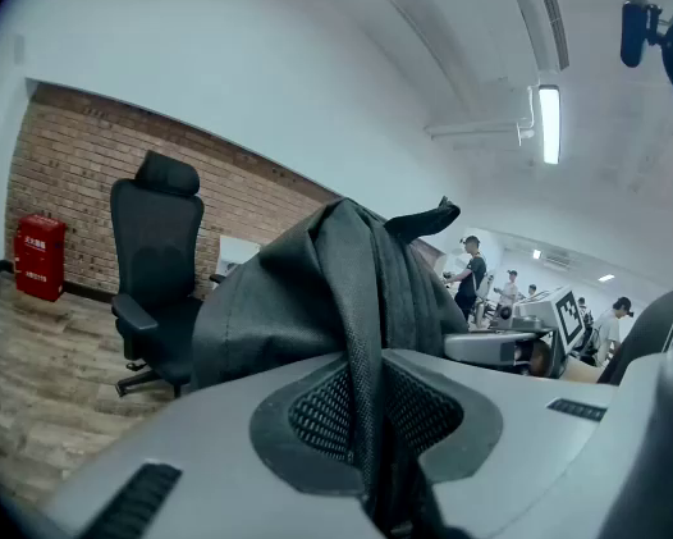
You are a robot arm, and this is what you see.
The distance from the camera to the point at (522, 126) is 108 centimeters.
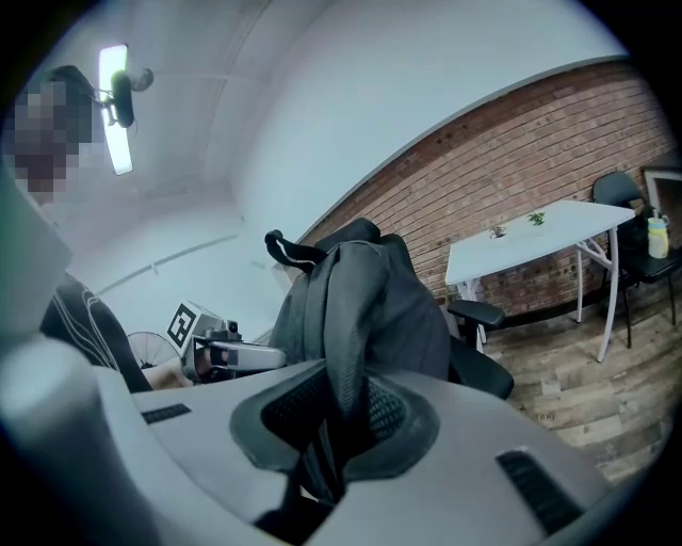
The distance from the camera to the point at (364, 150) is 90 centimeters.
